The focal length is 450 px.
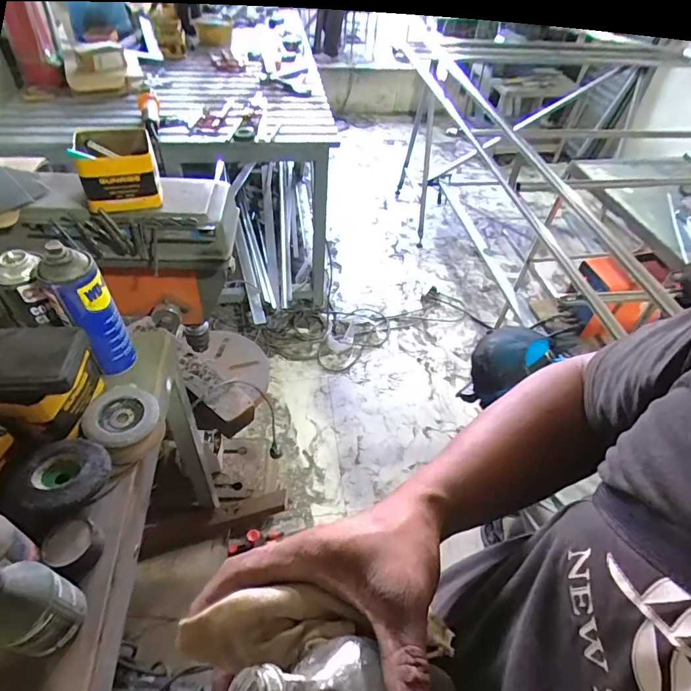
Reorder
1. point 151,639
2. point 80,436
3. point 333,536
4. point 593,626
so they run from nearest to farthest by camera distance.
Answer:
point 593,626, point 333,536, point 80,436, point 151,639

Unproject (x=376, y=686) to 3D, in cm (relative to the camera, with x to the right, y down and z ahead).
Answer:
(1.6, 17.8, 23.6)

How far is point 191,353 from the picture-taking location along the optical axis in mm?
1146

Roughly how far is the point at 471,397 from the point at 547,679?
2.899ft

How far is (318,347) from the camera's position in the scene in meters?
2.072

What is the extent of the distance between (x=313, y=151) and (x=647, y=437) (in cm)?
161.4

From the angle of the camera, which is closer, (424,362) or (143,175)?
(143,175)

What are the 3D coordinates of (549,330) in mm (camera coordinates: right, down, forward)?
(697, -51, 1547)

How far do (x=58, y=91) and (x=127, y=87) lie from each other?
24.5cm

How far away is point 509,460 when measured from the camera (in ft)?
1.240

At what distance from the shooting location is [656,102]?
183.1cm

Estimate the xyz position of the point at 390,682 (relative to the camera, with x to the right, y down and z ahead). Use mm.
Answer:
(24, 179, 240)

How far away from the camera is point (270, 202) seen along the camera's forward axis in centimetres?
272.8

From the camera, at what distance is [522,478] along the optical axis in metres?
0.387

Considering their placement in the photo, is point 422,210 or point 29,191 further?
point 422,210

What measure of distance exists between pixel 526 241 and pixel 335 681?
2.532m

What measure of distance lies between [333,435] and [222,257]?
108.4cm

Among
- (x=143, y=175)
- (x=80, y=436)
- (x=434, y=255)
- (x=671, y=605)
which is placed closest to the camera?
(x=671, y=605)

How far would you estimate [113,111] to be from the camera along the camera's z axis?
1.699 meters

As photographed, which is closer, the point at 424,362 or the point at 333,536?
the point at 333,536

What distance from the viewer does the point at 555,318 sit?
5.055 ft

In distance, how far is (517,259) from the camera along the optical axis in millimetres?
2378

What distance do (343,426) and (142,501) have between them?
1.251 meters
